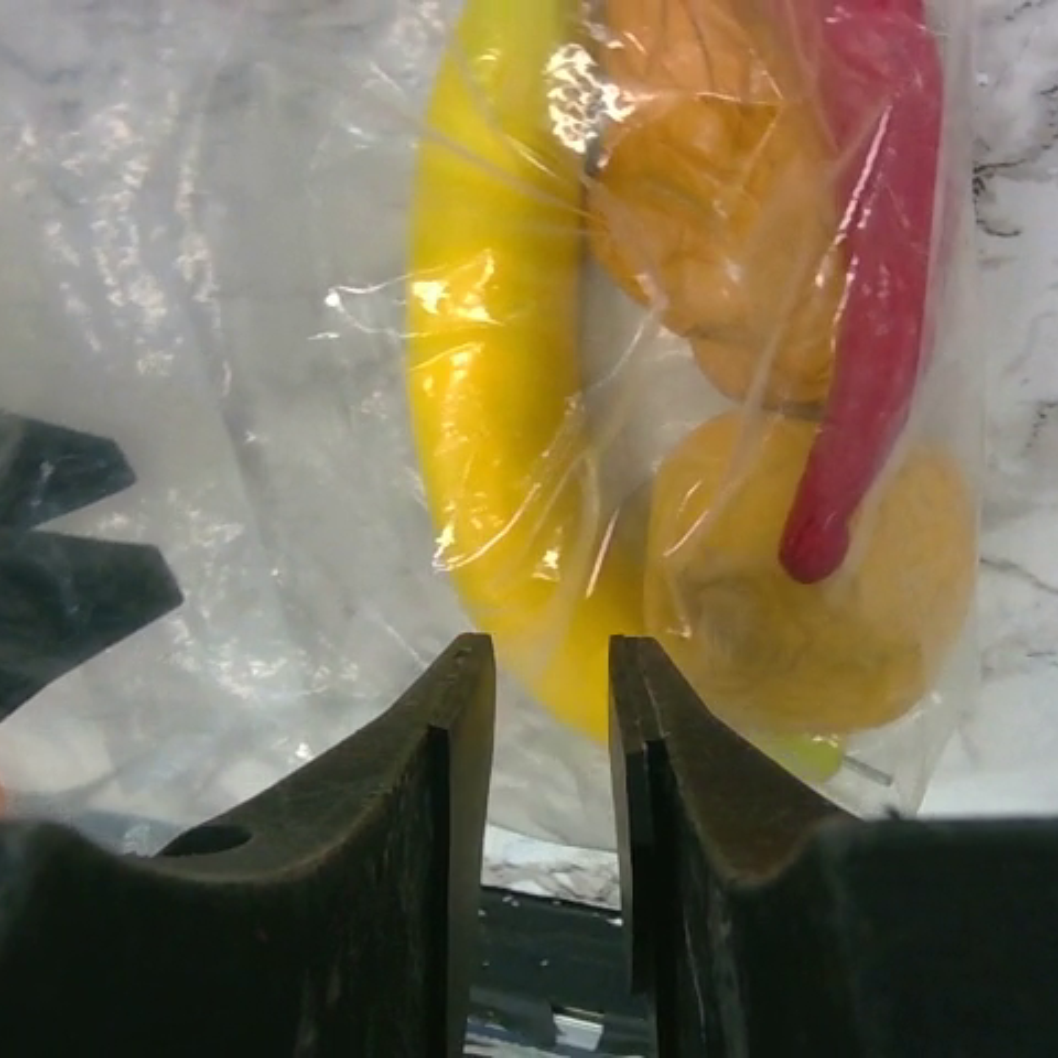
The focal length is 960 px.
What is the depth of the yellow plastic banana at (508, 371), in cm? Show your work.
Actual size ≈ 3.1 cm
Opposite edges: (409, 382), (576, 365)
Size in the image = √((576 - 409)² + (382 - 365)²) = 168 px
Depth = focal length × actual size / size in the image = 960 × 3.1 / 168 = 17.7 cm
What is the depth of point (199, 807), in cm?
32.5
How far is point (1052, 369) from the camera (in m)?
0.176
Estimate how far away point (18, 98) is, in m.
0.233
